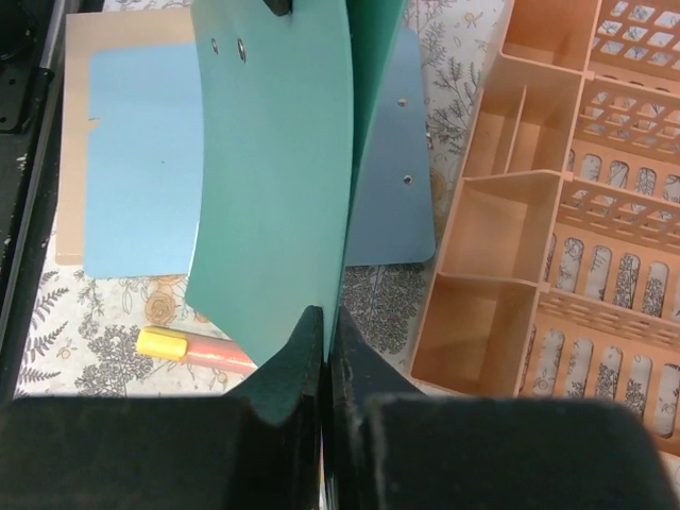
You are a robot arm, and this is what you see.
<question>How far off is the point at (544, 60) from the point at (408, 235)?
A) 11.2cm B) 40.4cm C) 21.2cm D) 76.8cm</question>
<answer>C</answer>
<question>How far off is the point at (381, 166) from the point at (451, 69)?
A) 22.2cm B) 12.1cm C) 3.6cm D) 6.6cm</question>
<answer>B</answer>
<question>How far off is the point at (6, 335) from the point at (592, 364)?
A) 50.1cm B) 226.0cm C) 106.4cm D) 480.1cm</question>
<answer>A</answer>
